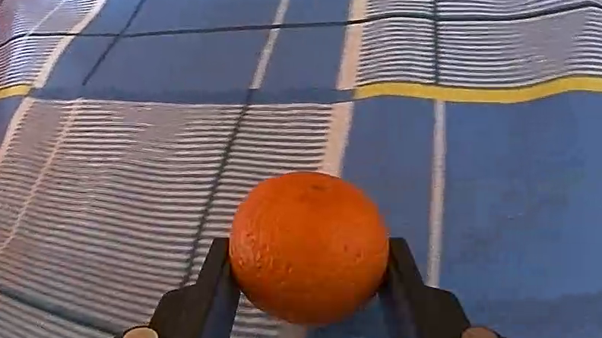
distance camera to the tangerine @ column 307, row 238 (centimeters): 10
